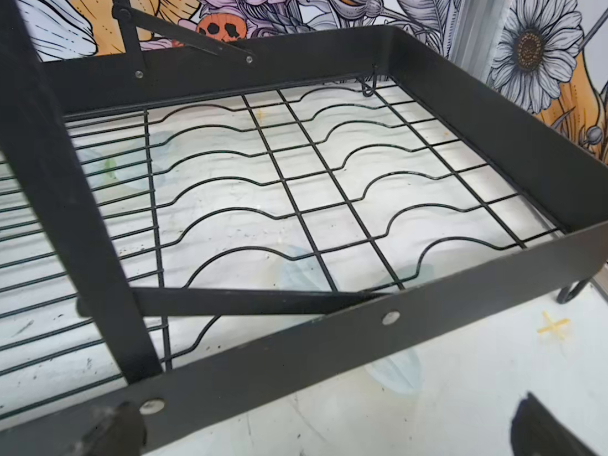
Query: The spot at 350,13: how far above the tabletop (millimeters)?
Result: About 65 mm.
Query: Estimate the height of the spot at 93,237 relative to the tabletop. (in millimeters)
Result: About 130 mm.
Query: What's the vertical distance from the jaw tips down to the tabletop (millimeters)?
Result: About 96 mm.
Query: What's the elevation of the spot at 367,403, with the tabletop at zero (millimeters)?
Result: About 0 mm.
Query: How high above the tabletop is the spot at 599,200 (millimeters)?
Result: About 58 mm.
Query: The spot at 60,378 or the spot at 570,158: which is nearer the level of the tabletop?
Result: The spot at 60,378.
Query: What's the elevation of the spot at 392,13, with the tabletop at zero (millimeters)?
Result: About 63 mm.
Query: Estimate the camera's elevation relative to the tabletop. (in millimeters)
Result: About 197 mm.
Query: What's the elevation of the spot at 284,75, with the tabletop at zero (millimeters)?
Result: About 32 mm.
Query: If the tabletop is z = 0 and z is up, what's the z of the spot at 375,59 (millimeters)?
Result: About 38 mm.
